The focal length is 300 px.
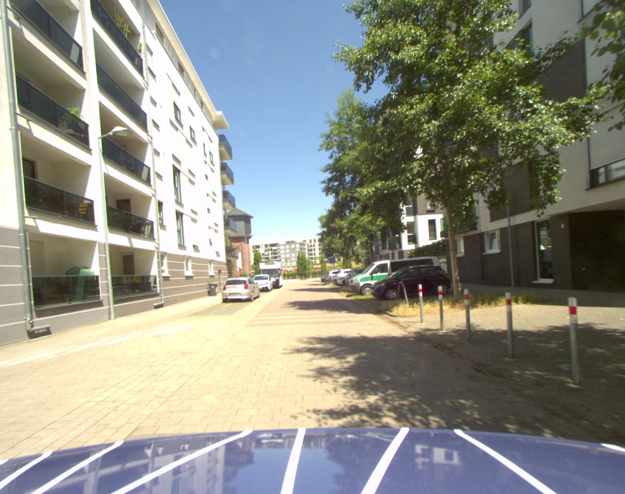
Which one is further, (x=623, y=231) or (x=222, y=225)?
(x=222, y=225)

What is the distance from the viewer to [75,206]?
36.3ft

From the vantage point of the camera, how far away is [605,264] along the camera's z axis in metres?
12.2

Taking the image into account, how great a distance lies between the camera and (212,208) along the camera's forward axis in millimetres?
27071

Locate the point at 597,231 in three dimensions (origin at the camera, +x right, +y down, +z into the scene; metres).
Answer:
(10.95, -0.53, 12.25)

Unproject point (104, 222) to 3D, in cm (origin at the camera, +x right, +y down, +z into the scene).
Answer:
(-814, -94, 1176)

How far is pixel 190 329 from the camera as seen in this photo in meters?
9.20

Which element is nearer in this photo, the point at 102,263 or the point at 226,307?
the point at 102,263

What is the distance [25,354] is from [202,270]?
1619 cm

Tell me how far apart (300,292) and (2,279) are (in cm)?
1819

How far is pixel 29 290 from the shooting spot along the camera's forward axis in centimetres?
809

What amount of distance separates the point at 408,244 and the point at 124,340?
27815 mm

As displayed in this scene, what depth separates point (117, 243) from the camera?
1243 cm

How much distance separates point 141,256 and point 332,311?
10.5 m

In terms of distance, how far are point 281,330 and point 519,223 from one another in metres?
12.8

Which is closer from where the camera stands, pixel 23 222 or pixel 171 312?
pixel 23 222

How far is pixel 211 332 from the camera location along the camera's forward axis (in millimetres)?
8752

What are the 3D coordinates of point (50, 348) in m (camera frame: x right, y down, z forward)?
(-6.67, 2.57, 7.28)

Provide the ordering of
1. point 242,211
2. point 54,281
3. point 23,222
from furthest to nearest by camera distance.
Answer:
1. point 242,211
2. point 54,281
3. point 23,222

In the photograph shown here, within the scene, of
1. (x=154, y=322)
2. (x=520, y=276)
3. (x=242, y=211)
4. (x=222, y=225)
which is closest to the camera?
(x=154, y=322)

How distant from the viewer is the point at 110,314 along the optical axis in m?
11.2

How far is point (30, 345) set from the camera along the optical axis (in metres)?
7.74

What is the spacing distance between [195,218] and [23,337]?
1545cm
